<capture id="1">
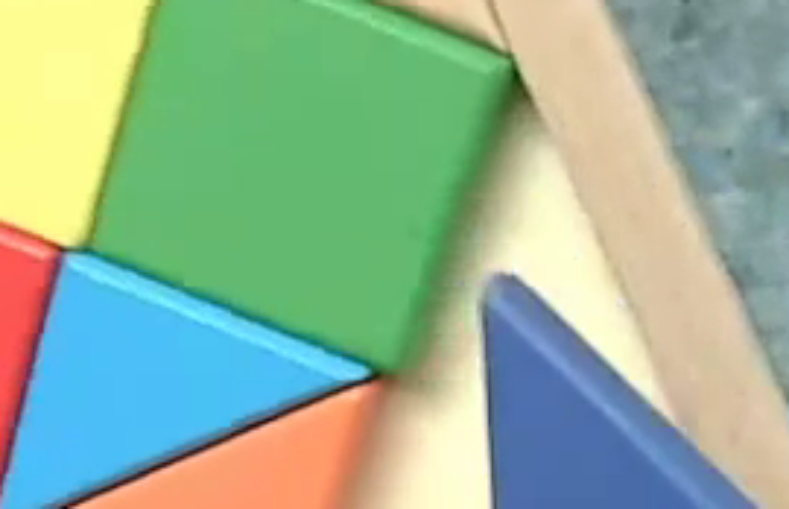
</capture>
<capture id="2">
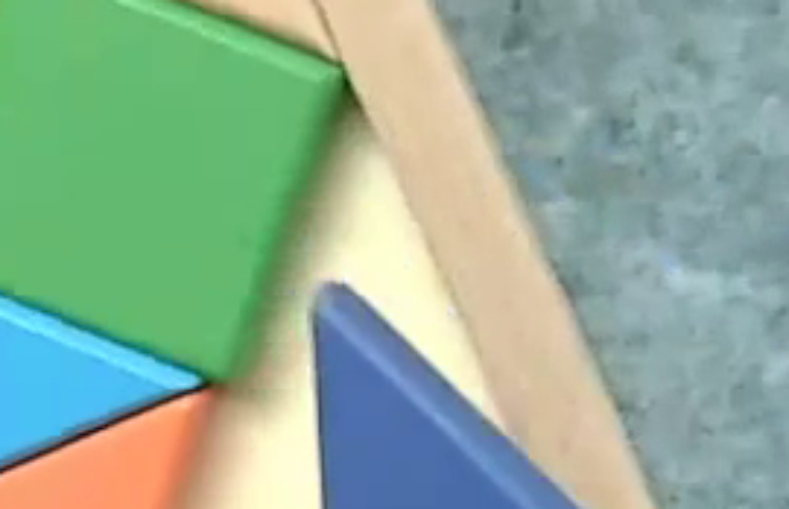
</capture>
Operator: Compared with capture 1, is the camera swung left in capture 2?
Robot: no
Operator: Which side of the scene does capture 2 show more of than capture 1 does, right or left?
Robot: right
